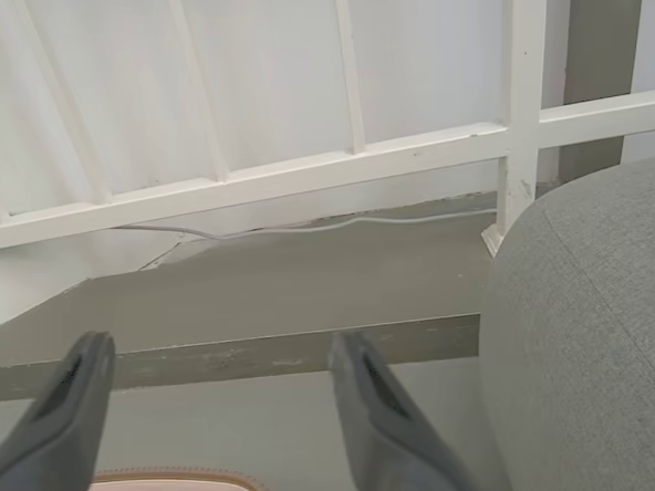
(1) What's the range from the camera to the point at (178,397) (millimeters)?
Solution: 756 millimeters
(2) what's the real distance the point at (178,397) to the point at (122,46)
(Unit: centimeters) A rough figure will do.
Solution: 58 centimeters
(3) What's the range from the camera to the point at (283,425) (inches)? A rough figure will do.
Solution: 27 inches
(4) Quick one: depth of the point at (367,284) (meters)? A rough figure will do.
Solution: 0.81 meters
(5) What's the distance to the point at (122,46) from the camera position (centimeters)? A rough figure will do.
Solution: 88 centimeters
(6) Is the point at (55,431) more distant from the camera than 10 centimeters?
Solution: no
